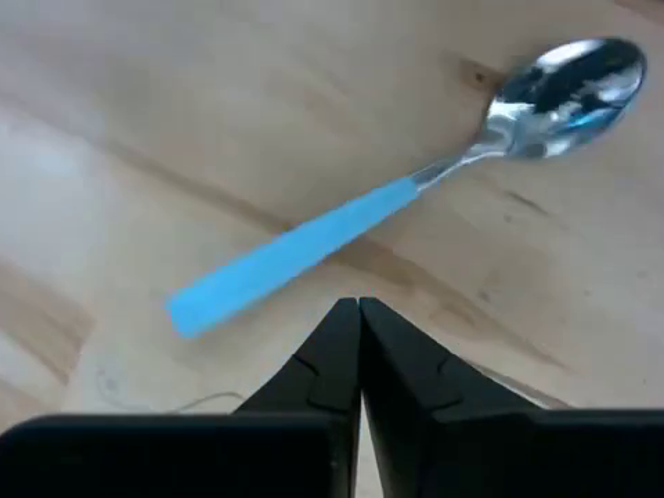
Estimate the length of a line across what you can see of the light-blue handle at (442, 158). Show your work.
Actual size: about 16.5 cm
Endpoints: (177, 291), (645, 58)
Size in pixels = sqrt((645 - 177)^2 + (291 - 58)^2) = 523 px
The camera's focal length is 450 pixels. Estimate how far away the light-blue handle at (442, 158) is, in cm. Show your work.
Distance from the camera = focal length * actual size / size in pixels = 450 * 16.5 / 523 = 14.2 cm
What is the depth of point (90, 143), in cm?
16.0
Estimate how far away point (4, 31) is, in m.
0.160
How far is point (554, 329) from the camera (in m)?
0.147
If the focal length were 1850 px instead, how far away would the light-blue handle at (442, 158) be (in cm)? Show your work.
Distance from the camera = focal length * actual size / size in pixels = 1850 * 16.5 / 523 = 58.4 cm
